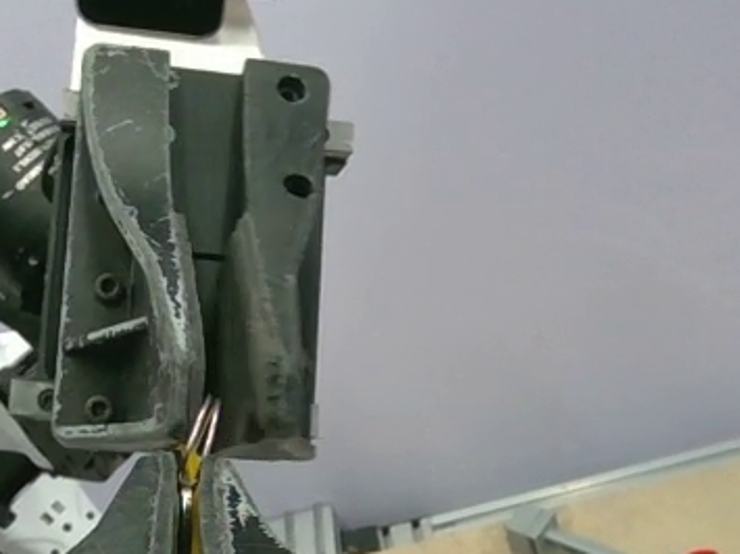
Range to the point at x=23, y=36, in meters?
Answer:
0.68 m
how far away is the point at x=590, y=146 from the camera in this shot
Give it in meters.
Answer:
0.75 m
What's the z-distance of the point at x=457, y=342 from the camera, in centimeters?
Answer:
82 cm
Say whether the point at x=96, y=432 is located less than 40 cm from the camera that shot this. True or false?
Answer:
True
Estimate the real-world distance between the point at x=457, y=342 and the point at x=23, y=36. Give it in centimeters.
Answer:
44 cm
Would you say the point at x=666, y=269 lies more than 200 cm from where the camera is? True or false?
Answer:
False
